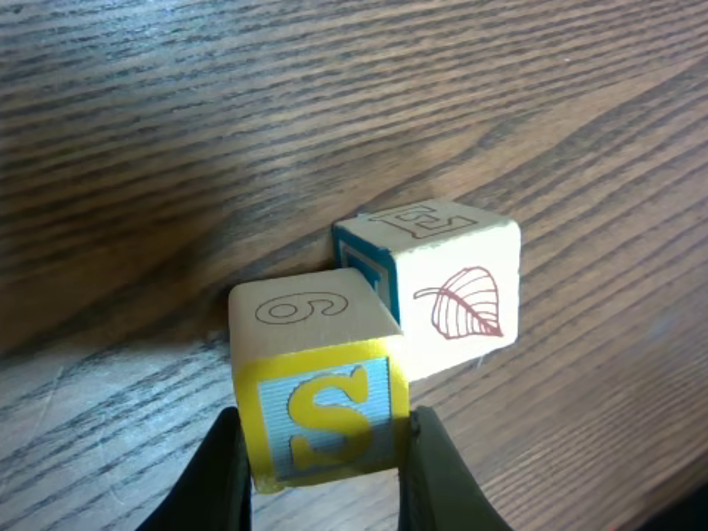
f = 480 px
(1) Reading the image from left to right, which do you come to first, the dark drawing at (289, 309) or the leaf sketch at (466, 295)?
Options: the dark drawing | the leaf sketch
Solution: the dark drawing
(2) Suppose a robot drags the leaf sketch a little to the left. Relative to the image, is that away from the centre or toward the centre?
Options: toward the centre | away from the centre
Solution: toward the centre
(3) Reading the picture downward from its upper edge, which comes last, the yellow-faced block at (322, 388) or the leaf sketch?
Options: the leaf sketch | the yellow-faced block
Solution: the yellow-faced block
